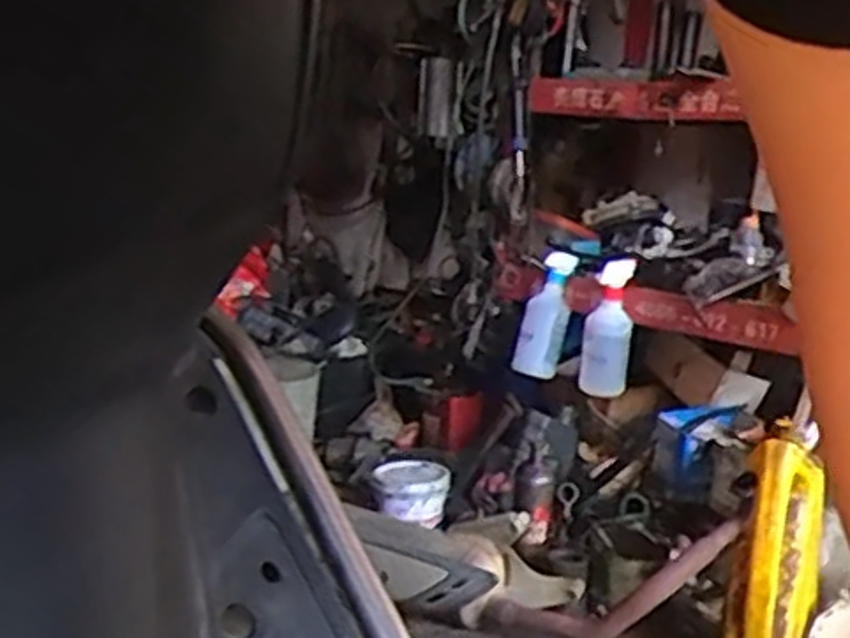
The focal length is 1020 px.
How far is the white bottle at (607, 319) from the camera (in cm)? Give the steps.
Edge pixels: (618, 258), (600, 399)
Real size ~ 22.6 cm
Apparent size = sqrt((618 - 600)**2 + (399 - 258)**2) = 142 px
Depth = focal length * real size / apparent size = 1020 * 22.6 / 142 = 162.3 cm
